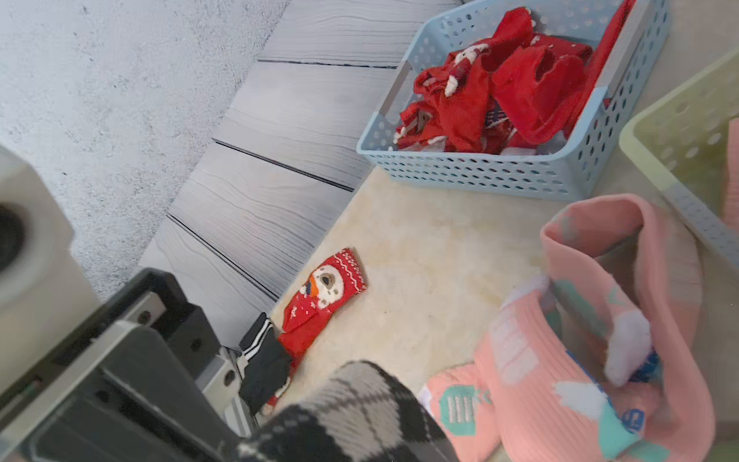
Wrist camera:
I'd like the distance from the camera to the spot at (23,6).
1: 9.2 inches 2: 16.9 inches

2

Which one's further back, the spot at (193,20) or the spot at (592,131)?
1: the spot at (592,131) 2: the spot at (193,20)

2

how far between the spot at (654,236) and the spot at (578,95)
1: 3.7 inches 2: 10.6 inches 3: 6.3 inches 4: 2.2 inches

3

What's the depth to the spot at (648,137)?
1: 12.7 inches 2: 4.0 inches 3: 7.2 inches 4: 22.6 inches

1

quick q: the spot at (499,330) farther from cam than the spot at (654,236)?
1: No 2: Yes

2

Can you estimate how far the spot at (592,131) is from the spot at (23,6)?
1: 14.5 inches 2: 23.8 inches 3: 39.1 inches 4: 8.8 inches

2

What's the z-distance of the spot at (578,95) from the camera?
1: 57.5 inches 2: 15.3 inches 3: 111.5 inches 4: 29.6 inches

2

